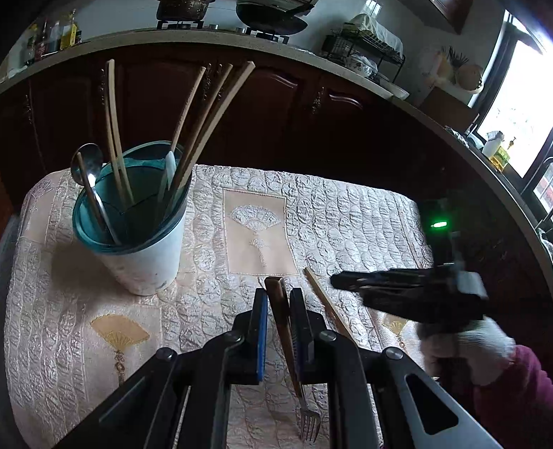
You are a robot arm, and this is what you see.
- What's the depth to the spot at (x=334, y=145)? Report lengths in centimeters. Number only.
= 98.2
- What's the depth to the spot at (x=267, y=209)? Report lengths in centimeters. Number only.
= 33.7
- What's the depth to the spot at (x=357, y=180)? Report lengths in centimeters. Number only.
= 109.7
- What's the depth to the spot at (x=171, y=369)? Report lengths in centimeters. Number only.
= 5.7
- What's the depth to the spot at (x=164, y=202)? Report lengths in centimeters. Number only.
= 17.5
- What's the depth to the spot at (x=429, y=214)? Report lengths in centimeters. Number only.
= 14.7
